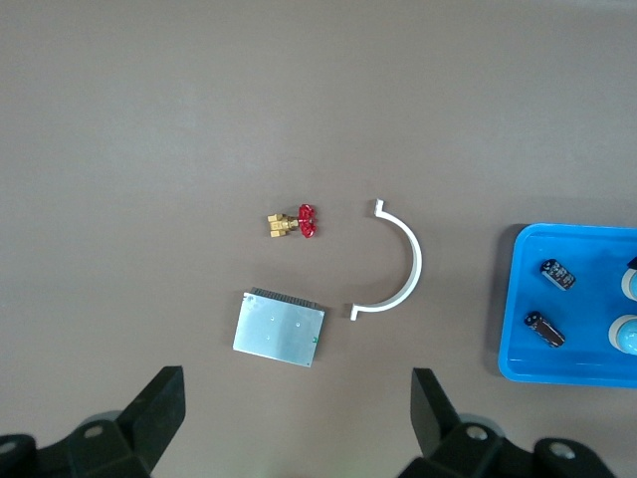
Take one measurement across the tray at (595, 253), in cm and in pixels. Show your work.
Real size ≈ 26.3 cm
Edges: (567, 384), (575, 225)
Size in pixels = √((575 - 567)² + (384 - 225)²) = 159 px
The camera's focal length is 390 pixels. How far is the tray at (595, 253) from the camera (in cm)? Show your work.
Depth = focal length · real size / size in pixels = 390 · 26.3 / 159 = 64.5 cm
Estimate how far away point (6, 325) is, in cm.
65.3
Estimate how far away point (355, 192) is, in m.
0.616
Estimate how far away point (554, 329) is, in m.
0.620
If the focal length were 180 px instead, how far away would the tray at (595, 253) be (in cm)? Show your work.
Depth = focal length · real size / size in pixels = 180 · 26.3 / 159 = 29.8 cm
